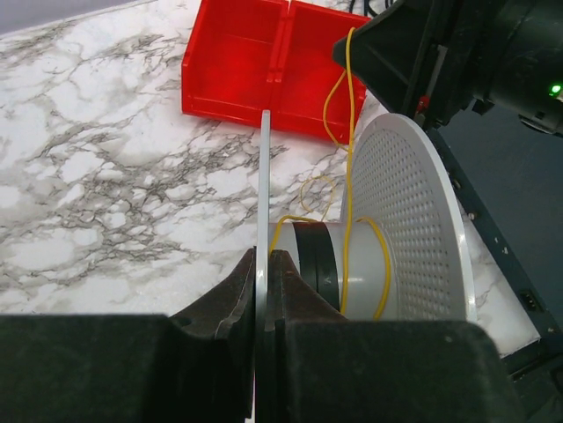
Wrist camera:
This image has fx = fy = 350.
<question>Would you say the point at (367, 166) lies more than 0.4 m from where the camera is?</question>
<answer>No.</answer>
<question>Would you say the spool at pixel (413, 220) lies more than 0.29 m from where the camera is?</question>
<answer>No.</answer>
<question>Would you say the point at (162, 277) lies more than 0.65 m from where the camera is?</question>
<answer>No.</answer>
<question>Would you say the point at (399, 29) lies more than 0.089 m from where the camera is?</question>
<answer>Yes.</answer>
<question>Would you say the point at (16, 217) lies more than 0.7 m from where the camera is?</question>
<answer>No.</answer>
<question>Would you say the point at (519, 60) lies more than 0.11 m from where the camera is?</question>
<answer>Yes.</answer>
